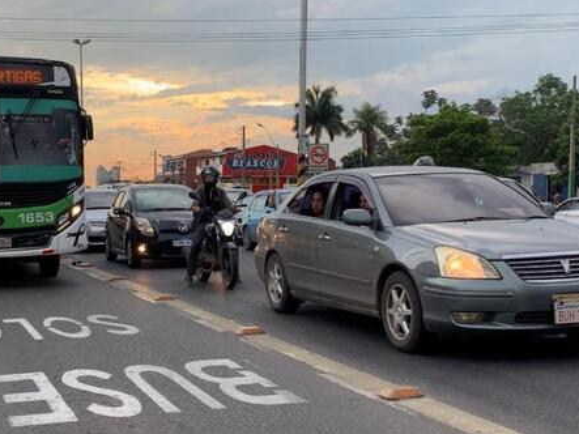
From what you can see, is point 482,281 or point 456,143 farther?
point 456,143

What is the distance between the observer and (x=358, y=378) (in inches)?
249

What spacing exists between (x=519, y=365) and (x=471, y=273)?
848 mm

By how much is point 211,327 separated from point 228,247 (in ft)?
11.4

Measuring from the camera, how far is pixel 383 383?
241 inches

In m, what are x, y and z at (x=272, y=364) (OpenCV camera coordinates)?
(-0.14, 1.20, 6.82)

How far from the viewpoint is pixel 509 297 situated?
6.38 m

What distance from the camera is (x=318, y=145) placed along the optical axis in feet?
81.9

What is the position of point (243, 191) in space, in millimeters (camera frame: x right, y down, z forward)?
(-1524, -848, 27819)

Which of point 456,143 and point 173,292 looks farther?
point 456,143

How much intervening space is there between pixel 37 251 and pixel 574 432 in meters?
8.94

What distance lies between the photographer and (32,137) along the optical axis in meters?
12.1

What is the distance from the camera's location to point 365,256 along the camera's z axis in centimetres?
756

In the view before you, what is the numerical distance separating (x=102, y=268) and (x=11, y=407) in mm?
9852

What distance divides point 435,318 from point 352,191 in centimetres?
210

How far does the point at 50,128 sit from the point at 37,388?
6921 millimetres

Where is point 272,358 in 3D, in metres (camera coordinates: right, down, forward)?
(-0.14, 1.19, 7.03)

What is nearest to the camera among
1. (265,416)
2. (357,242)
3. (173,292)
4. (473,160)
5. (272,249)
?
(265,416)

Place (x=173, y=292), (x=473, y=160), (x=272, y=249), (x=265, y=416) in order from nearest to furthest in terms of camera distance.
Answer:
1. (x=265, y=416)
2. (x=272, y=249)
3. (x=173, y=292)
4. (x=473, y=160)

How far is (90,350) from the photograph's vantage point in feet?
24.3

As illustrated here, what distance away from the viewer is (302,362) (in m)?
6.86

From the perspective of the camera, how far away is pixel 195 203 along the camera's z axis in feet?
40.0

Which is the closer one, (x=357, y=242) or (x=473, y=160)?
(x=357, y=242)
